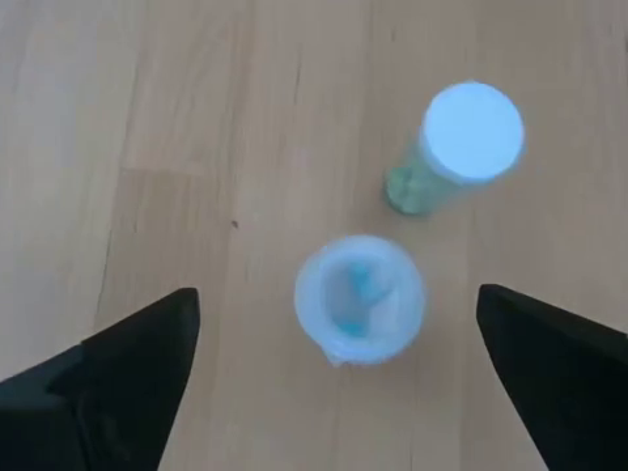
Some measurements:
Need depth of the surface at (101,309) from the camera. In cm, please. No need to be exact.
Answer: 16 cm
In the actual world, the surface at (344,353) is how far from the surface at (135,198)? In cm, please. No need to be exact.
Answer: 11 cm
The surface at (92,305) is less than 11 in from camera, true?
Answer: yes
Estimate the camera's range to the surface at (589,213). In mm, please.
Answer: 170 mm
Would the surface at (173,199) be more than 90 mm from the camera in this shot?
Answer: yes
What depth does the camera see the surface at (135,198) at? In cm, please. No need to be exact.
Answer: 17 cm
